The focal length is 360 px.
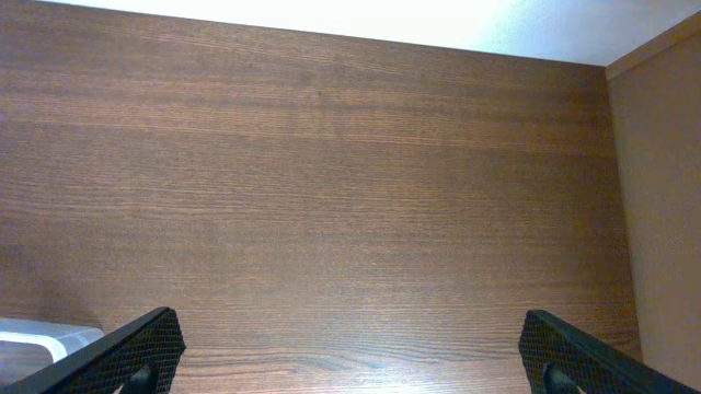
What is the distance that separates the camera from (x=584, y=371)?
2.77 inches

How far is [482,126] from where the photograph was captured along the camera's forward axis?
0.498 m

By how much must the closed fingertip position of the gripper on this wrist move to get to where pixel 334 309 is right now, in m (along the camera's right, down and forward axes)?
(-0.015, 0.098, 0.322)

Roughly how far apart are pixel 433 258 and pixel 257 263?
0.707 ft

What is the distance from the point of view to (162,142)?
41.3 centimetres

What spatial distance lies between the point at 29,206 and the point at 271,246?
0.259 metres

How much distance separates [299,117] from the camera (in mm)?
450

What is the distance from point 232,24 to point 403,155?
0.278 meters

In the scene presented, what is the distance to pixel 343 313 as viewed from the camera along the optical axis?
0.417 meters

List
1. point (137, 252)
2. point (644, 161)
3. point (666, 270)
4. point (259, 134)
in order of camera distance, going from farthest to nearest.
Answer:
point (644, 161) > point (666, 270) > point (259, 134) > point (137, 252)

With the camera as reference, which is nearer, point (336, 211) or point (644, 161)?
point (336, 211)

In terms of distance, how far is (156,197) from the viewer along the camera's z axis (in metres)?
0.401

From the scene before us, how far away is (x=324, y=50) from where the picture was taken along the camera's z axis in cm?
47.2

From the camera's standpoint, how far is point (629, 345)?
483 millimetres

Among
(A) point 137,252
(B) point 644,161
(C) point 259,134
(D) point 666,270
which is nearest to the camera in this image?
(A) point 137,252

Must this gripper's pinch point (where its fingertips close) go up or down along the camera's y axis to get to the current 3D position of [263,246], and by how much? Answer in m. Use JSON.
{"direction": "down", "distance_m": 0.025}

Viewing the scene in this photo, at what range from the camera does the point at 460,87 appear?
0.502m

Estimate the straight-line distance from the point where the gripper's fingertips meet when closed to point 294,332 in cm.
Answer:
33.7

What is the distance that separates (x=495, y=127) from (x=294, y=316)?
1.218ft

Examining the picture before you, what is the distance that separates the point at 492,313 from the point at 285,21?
1.505 ft

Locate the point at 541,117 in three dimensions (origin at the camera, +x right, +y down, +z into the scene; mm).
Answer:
(286, -115, 519)

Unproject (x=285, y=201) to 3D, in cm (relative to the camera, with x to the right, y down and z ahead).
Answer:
(-7.4, 0.7, 42.8)

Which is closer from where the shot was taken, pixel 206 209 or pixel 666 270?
pixel 206 209

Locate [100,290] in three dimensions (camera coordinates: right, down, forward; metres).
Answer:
(-0.263, 0.101, 0.375)

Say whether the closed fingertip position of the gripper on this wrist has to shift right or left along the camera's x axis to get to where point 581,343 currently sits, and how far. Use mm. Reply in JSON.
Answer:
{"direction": "right", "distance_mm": 48}

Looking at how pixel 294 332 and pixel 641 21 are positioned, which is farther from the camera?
pixel 641 21

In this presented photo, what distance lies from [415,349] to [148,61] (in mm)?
474
